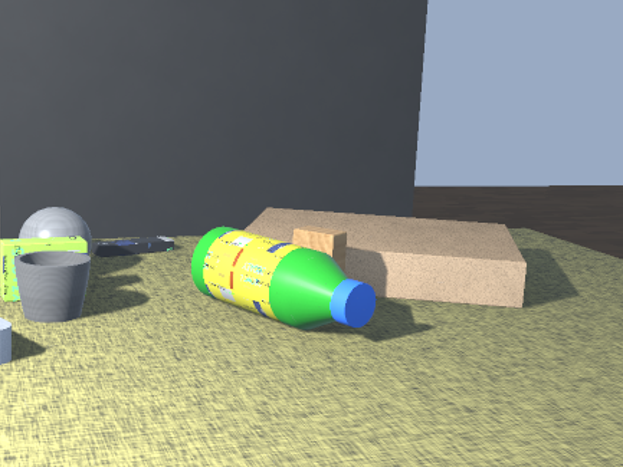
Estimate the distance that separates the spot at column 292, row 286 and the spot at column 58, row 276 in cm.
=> 16
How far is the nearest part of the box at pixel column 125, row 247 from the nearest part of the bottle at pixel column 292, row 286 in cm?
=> 16
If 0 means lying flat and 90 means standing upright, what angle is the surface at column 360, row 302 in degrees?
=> 90
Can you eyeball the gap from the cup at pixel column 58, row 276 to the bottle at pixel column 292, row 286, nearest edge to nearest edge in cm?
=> 8
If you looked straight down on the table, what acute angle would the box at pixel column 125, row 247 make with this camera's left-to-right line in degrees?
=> 37
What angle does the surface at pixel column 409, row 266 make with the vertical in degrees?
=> 0
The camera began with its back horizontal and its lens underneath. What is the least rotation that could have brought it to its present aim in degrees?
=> 79
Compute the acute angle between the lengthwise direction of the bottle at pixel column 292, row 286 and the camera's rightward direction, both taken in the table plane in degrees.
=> 46
